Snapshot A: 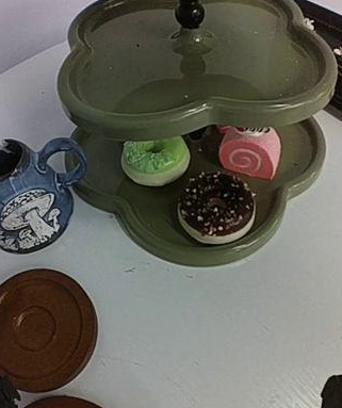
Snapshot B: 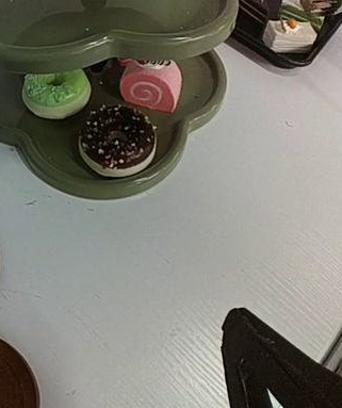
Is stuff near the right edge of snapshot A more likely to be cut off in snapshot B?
no
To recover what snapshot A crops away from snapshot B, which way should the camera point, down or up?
down
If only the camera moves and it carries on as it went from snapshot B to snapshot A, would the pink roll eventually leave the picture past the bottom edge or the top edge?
the bottom edge
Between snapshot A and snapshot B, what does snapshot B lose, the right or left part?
left
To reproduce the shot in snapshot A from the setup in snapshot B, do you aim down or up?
up
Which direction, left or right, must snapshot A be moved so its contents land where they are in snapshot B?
left
